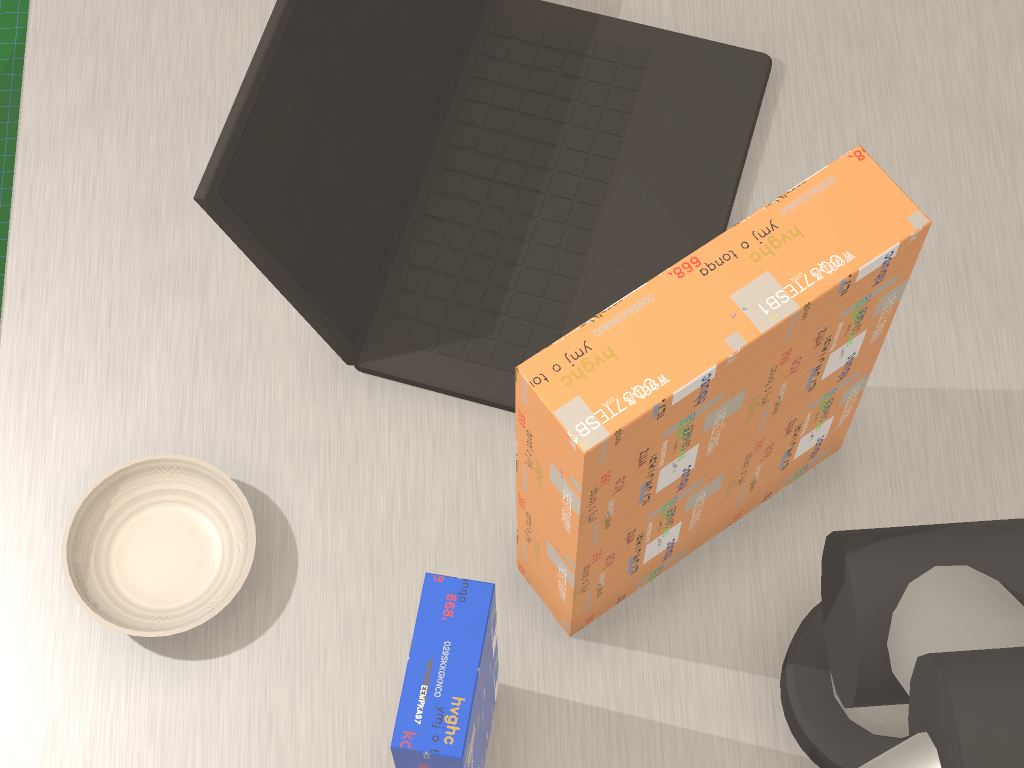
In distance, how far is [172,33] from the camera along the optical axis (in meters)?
1.296

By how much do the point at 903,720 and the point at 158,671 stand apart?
0.437 metres

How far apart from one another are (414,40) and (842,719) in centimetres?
51.3

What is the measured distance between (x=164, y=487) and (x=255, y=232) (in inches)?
7.09

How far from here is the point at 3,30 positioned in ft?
7.779

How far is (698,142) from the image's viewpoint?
1.241 metres

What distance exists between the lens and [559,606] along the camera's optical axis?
1084mm

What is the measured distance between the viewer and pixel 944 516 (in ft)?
3.739

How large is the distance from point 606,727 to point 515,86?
44.7 centimetres

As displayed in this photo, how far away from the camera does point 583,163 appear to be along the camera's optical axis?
123.4 centimetres

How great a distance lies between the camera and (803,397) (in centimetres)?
100.8

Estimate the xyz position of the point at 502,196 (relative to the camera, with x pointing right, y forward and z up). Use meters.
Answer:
(-0.006, 1.223, 0.125)

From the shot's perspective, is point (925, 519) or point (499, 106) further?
point (499, 106)

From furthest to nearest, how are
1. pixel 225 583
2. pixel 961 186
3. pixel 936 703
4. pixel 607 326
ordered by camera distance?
pixel 961 186 → pixel 225 583 → pixel 607 326 → pixel 936 703

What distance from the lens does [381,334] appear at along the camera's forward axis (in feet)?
3.872

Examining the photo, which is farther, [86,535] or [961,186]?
[961,186]

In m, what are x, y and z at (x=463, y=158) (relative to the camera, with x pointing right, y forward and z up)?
(-0.033, 1.236, 0.152)

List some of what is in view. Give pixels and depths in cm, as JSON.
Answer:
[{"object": "box", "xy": [706, 387], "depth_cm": 88.4}, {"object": "laptop", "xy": [474, 174], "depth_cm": 123.0}]
